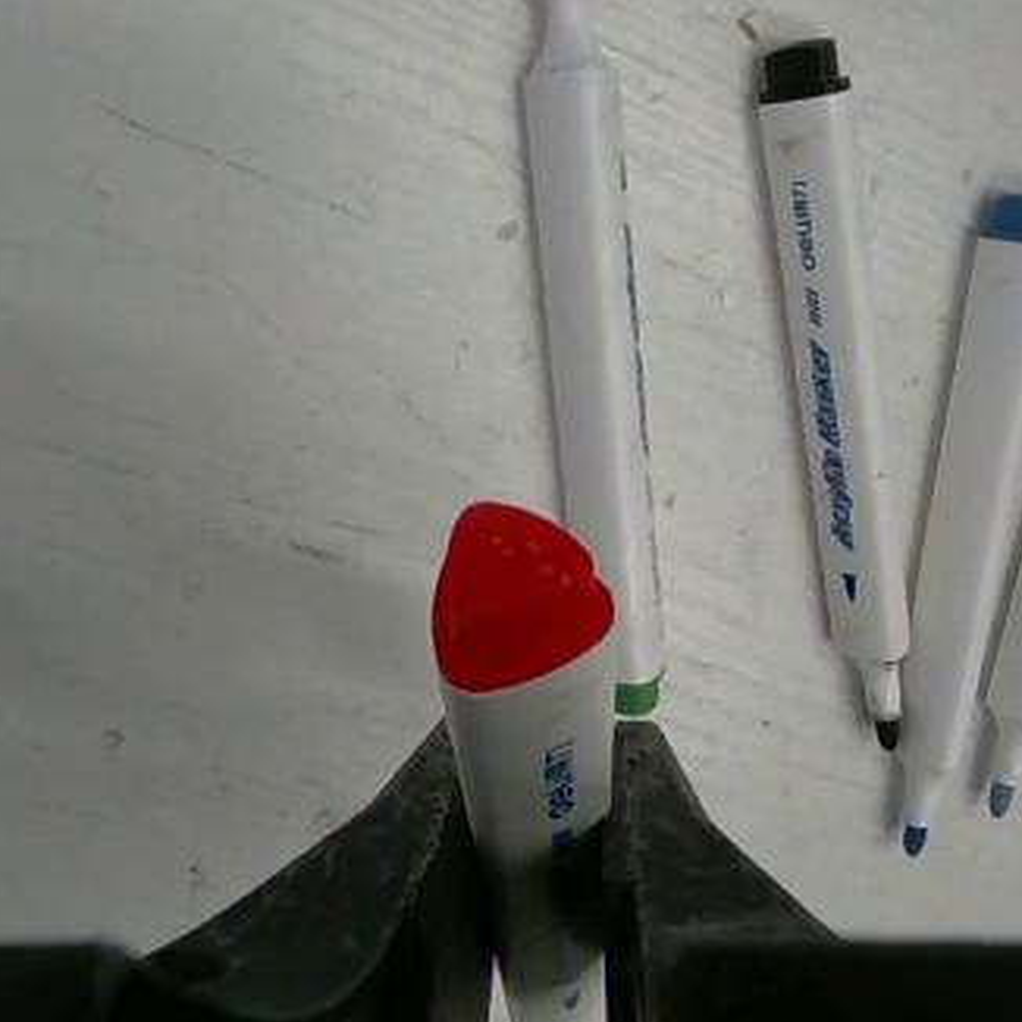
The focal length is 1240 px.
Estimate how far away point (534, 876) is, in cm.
11.4
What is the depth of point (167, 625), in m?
0.176
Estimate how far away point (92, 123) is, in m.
0.152
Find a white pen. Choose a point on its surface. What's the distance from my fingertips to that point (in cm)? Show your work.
Where the fingertips would meet: pixel (559, 746), depth ~ 14.9 cm
White pen: pixel (1020, 249), depth ~ 18.0 cm
Ahead = object depth - fingertip depth = 18.0 - 14.9 = 3.1 cm
Right of the fingertips ~ 6.7 cm
Down from the fingertips ~ -6.9 cm
Distance = sqrt(ahead**2 + right**2 + down**2) = sqrt(3.1**2 + 6.7**2 + (-6.9)**2) = 10.1 cm
